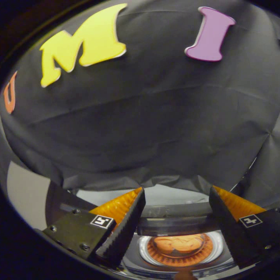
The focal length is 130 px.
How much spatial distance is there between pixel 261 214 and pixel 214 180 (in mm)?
647

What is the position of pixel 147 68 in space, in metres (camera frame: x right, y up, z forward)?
(0.002, 0.256, 0.333)

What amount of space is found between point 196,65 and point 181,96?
14.1cm

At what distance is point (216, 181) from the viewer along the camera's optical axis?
1.859 feet

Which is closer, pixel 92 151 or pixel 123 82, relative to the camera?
pixel 123 82

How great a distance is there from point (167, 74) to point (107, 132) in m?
0.358

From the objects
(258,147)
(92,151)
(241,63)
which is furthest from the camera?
(92,151)

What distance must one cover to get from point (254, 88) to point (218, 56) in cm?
18.9

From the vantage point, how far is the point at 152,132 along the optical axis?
1.720 feet

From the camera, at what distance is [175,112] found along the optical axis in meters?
0.447

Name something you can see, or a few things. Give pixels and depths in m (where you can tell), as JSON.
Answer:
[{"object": "washing machine", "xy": [144, 268]}, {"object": "light panel", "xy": [25, 192]}, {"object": "dark curved band", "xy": [175, 224]}, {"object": "black cloth wall", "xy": [160, 116], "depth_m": 0.470}]

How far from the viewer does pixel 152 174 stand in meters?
0.681

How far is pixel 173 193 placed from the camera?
60.4 cm

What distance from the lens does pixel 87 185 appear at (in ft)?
2.325

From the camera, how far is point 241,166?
459mm

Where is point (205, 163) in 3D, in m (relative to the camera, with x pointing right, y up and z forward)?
(0.327, -0.144, 0.568)

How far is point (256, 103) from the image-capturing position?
0.294 metres

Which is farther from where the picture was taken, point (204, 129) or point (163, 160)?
point (163, 160)
